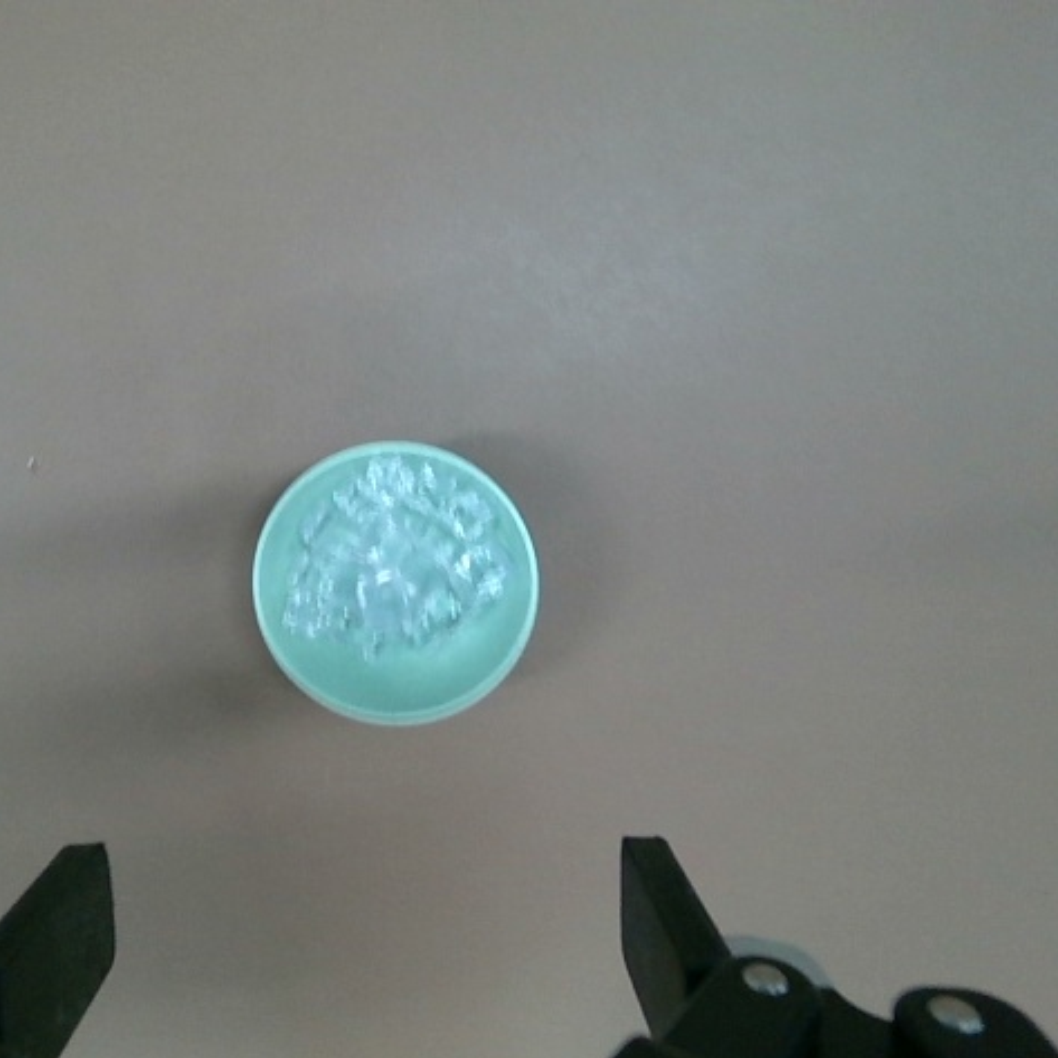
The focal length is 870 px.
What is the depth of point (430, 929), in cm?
49.5
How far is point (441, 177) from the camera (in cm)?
42.4
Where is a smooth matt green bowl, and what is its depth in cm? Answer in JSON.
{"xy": [430, 683], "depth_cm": 43.0}
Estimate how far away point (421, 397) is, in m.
0.44
